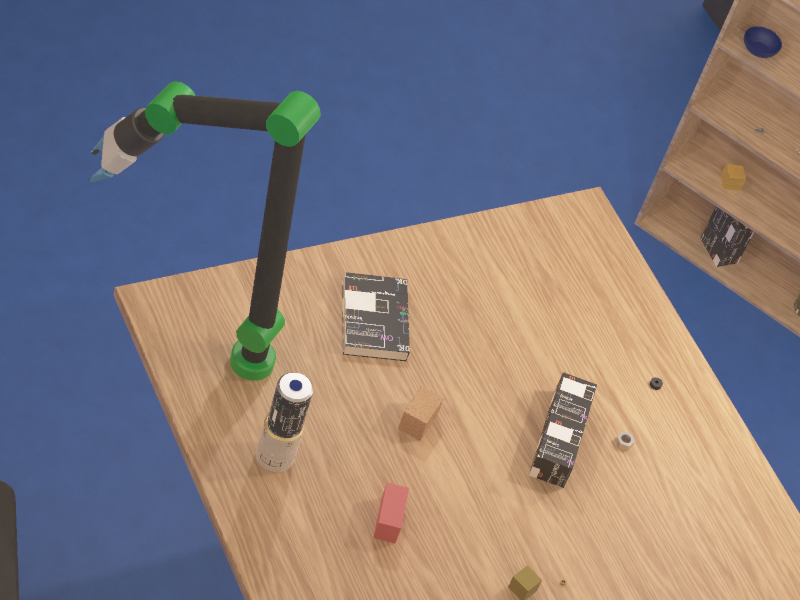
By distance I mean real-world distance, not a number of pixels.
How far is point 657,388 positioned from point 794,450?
1.222 m

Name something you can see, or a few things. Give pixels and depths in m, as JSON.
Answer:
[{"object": "can", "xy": [289, 406], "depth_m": 3.720}, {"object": "block", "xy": [525, 583], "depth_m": 3.796}]

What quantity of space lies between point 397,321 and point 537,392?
312 millimetres

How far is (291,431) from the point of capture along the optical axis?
3781 millimetres

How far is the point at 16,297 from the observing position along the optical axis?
5090 mm

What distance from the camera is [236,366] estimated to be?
156.94 inches

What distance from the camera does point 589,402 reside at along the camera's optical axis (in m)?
4.055

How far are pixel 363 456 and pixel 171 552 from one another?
37.27 inches

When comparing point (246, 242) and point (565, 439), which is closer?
point (565, 439)

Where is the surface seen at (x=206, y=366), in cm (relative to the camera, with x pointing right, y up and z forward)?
(-37.2, -12.8, 400.2)

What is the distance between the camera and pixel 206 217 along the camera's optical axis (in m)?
5.375

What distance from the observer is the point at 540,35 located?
19.918 feet

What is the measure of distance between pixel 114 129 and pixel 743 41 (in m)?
1.982

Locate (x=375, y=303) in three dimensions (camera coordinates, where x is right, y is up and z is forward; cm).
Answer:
(-4.9, -0.7, 414.9)

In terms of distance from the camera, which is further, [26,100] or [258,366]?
[26,100]

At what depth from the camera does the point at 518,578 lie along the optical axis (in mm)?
3799

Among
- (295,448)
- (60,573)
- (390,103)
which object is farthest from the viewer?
(390,103)

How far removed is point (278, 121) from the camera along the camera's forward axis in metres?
3.492
